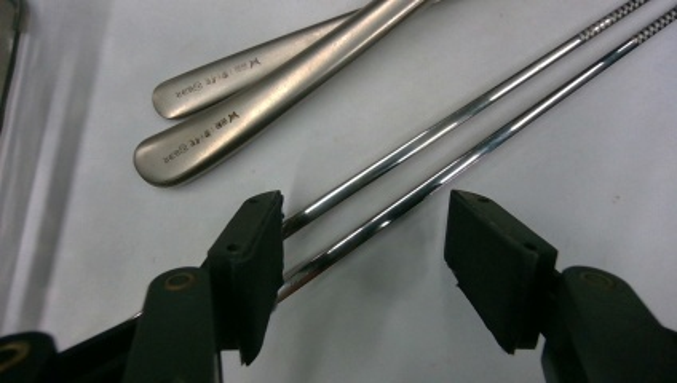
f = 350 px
What's the depth to the point at 16,203?
About 0.118 metres.
i need the depth for the point at 63,169
I'd estimate 0.117 metres.
I'm trying to figure out if the point at 604,286 or the point at 505,165 is closer to the camera. Which?
That would be the point at 604,286.
Camera distance of the point at 574,78?
Its depth is about 0.112 metres.
What is the distance between the camera and the point at 286,21?
Close to 0.112 metres.
